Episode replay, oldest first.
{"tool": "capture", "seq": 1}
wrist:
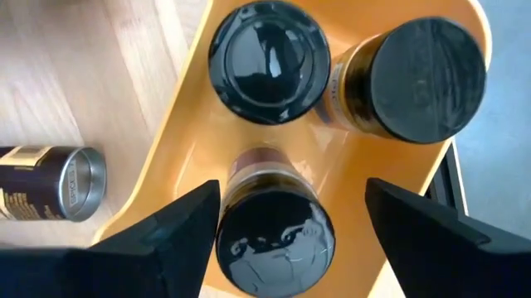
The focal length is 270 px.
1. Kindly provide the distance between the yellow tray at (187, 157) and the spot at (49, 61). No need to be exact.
12 centimetres
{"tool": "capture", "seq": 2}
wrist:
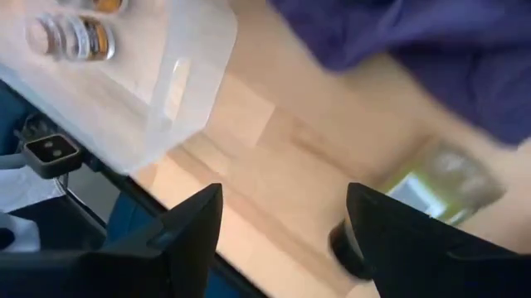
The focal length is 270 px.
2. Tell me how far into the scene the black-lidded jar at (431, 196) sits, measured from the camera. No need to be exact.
15 centimetres
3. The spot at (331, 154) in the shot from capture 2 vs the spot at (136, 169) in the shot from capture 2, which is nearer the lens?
The spot at (331, 154) in the shot from capture 2
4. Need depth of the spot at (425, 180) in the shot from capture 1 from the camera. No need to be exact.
13 centimetres
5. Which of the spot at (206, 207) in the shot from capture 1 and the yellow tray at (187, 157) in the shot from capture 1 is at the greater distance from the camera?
The yellow tray at (187, 157) in the shot from capture 1
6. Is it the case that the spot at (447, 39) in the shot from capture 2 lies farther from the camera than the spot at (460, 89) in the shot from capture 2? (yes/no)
No
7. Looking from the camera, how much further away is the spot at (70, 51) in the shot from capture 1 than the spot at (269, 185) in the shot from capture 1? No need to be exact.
9 centimetres
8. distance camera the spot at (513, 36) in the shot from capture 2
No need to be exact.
12 centimetres
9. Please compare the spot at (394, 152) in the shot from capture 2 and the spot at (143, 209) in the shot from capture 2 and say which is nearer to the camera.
The spot at (394, 152) in the shot from capture 2
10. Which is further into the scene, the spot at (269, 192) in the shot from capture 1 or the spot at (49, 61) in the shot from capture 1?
The spot at (49, 61) in the shot from capture 1
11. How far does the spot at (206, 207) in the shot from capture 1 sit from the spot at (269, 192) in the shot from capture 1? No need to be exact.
2 centimetres
